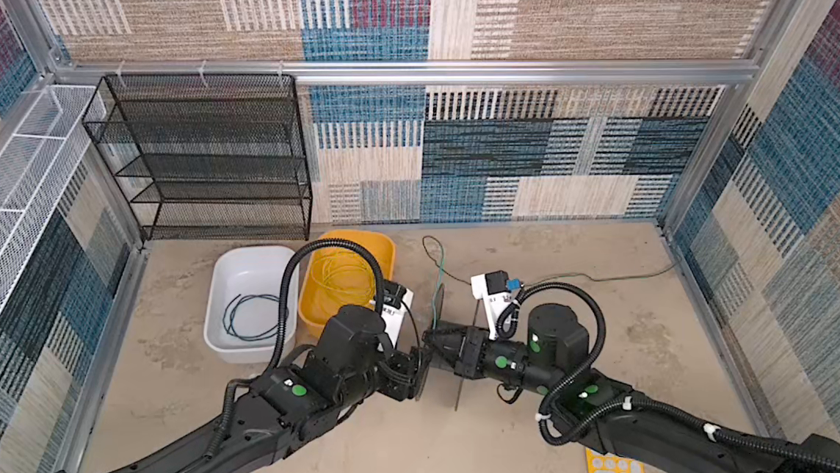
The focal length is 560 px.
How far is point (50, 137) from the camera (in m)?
0.90
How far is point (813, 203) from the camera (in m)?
0.87
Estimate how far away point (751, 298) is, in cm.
102.3
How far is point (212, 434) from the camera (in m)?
0.51
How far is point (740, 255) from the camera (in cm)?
105.0
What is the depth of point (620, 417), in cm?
59.8
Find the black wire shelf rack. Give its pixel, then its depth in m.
(198, 155), 1.123 m
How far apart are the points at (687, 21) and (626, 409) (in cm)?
71.3
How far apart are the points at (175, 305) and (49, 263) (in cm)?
24.2
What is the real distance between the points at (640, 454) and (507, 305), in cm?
24.2
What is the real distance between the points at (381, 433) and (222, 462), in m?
0.47
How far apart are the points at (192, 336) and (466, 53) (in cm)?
72.1
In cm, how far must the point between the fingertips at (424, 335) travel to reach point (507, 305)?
12.9
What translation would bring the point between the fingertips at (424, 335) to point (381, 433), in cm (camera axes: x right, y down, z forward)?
-6.3, 17.9, 13.4
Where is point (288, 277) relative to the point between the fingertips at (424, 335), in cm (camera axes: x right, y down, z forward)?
-17.0, -8.3, -15.9
